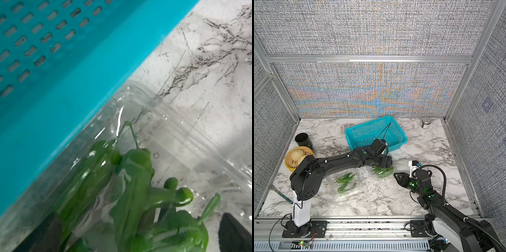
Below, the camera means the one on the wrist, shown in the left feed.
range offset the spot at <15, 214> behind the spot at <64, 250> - 2.6 cm.
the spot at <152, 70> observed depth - 16.0 cm.
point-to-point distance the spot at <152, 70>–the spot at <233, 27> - 10.6 cm.
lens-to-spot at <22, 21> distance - 13.3 cm.
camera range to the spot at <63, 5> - 14.0 cm.
